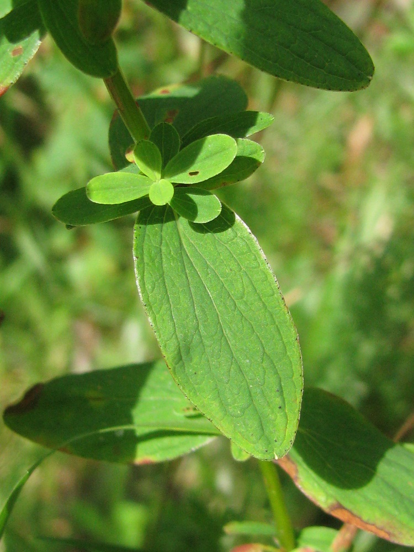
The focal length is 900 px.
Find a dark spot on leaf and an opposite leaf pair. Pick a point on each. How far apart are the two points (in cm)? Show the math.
Dark spot on leaf: at (26, 401), depth: about 10.8 cm
Opposite leaf pair: at (169, 173), depth: about 8.8 cm
Gap in the image plane: about 3.1 cm
Depth gap = 10.8 - 8.8 = 2.0 cm
Total distance = sqrt(gap in the image plane^2 + depth gap^2) = sqrt(3.1^2 + 2.0^2) = 3.7 cm
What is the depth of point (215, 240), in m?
0.089
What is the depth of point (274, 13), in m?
0.085
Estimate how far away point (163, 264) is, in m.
0.087
